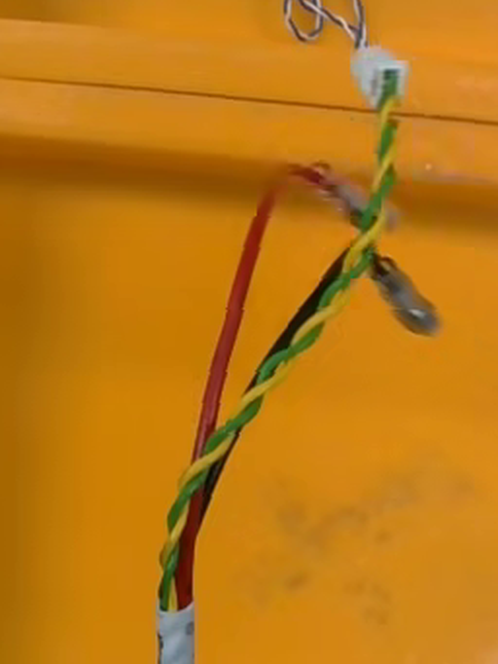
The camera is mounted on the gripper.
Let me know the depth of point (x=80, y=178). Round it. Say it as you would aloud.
Twenty-eight centimetres
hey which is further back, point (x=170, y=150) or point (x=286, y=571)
Point (x=286, y=571)
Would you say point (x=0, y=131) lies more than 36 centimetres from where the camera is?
No
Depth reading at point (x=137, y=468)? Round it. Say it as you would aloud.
Thirty centimetres
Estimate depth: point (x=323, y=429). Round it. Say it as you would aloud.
Thirty centimetres
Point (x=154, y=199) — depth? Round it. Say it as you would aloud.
Twenty-eight centimetres
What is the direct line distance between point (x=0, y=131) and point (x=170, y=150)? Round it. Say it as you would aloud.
Five centimetres
